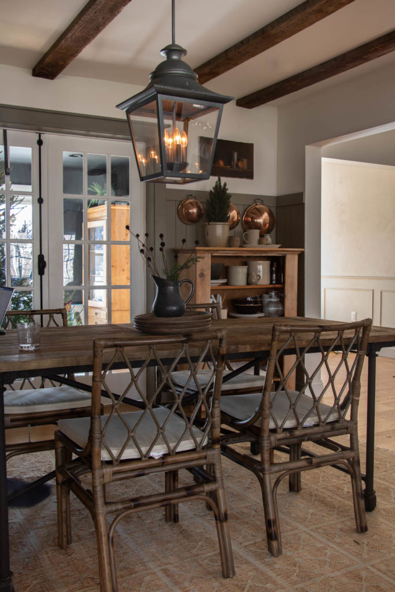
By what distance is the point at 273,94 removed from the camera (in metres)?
4.50

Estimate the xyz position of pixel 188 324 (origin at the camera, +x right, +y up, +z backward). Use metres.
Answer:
(-0.04, -0.12, -2.36)

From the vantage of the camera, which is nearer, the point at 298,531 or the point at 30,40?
the point at 298,531

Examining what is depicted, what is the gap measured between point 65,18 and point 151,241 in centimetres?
184

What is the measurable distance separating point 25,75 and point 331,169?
454 cm

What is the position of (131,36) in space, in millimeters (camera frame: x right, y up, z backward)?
(-414, 1633, -3430)

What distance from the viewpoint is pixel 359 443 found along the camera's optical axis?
3498mm

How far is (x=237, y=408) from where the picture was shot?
2.41m

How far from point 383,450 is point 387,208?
4.76 meters

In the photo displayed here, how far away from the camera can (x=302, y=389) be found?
7.18ft

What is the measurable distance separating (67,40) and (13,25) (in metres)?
0.33

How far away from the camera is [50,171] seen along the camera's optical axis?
13.9 feet

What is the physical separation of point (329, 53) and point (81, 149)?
2014 millimetres

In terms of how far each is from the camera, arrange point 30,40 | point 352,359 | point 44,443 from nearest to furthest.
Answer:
1. point 44,443
2. point 30,40
3. point 352,359

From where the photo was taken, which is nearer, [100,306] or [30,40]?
[30,40]

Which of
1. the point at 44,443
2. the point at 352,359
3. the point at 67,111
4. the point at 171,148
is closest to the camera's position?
the point at 171,148

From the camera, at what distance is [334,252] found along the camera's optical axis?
748cm

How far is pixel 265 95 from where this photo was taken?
454cm

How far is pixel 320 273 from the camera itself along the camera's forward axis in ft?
15.8

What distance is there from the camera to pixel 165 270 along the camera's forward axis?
445cm

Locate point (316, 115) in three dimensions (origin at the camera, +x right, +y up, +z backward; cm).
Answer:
(100, 152, -461)

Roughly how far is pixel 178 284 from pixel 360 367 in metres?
0.88
